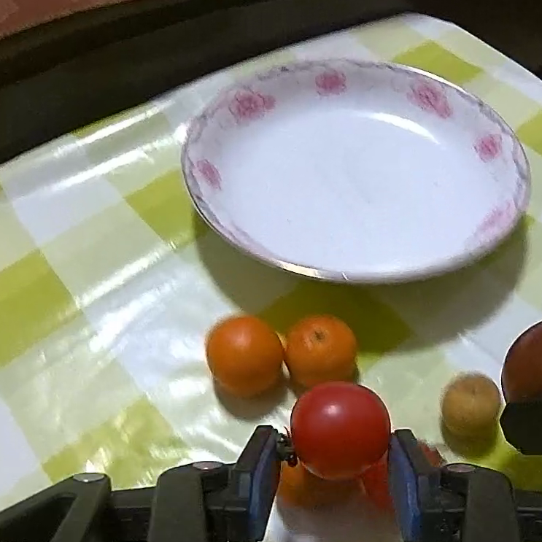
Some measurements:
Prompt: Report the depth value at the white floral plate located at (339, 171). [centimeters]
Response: 30.0 centimeters

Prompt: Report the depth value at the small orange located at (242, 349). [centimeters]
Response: 21.1 centimeters

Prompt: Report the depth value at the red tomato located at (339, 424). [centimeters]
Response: 14.5 centimeters

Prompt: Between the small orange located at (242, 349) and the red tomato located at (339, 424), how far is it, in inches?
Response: 3.1 inches

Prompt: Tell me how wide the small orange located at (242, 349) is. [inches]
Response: 1.2 inches

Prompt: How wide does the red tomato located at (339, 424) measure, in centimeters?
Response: 2.8 centimeters

